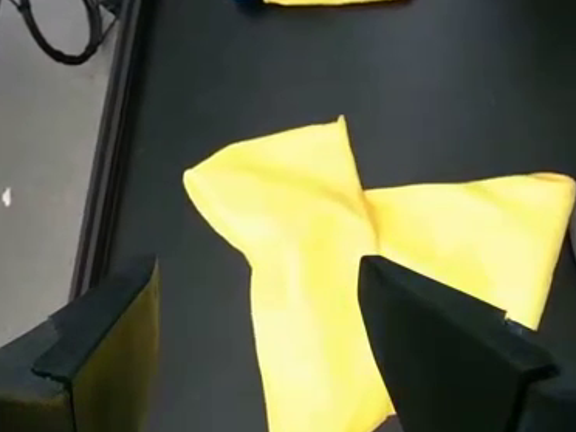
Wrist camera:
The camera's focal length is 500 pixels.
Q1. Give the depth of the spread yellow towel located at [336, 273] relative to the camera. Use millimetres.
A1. 363 mm

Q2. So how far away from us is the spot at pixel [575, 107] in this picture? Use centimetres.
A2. 38.4 cm

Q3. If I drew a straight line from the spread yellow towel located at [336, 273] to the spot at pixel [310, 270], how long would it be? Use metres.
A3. 0.019 m

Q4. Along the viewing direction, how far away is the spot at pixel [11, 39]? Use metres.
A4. 1.562 m

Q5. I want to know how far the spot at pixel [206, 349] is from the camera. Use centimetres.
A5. 43.0 cm

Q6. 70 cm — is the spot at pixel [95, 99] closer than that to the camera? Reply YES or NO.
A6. NO

